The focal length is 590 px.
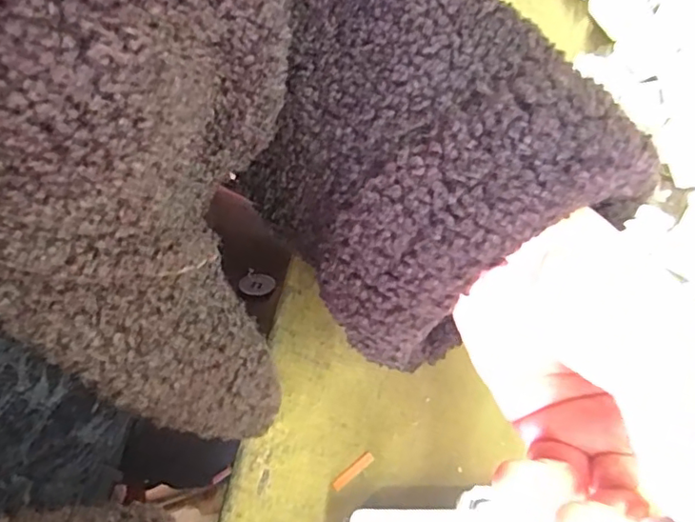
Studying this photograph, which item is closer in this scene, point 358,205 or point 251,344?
point 358,205

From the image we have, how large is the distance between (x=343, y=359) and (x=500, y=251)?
120mm

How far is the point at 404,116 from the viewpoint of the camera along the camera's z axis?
7.81 inches

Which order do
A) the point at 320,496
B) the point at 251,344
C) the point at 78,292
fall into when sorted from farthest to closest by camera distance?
the point at 320,496 → the point at 251,344 → the point at 78,292

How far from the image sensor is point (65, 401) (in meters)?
0.19

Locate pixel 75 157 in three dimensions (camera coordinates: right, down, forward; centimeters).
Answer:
(-6.6, -2.5, 14.2)

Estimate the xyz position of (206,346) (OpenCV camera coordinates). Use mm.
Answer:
(-48, 29, 199)

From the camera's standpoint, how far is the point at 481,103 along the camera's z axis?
0.616 feet

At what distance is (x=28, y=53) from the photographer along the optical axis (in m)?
0.12

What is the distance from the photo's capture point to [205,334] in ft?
0.65

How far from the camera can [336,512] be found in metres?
0.26

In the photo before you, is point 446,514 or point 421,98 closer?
point 421,98

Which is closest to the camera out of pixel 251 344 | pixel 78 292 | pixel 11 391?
pixel 78 292

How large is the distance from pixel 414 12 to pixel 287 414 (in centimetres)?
17.8

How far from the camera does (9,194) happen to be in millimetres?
138

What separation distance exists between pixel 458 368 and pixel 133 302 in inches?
6.37

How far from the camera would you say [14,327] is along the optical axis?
162 mm

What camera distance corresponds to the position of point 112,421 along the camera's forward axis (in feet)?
0.72

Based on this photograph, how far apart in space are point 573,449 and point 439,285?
0.07m

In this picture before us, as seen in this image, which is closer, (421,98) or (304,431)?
(421,98)

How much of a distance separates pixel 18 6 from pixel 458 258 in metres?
0.13

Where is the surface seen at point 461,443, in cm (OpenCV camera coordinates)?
(5.2, 8.4, 27.1)

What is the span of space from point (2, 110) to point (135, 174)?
0.124ft
